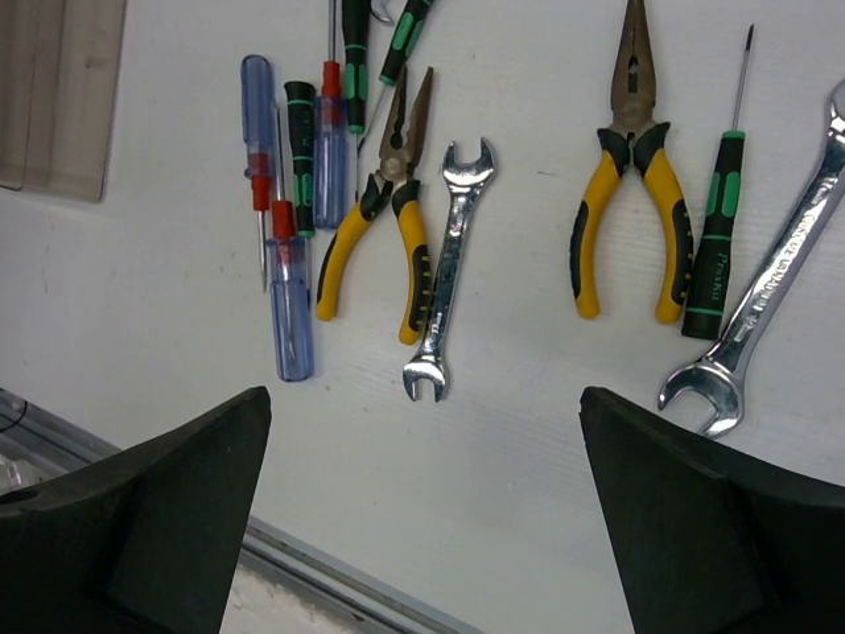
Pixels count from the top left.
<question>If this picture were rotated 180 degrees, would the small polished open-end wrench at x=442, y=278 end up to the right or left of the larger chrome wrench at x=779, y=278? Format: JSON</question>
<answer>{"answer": "right"}</answer>
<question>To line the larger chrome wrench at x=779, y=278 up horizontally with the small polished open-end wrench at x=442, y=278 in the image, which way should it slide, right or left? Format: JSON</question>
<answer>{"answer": "left"}</answer>
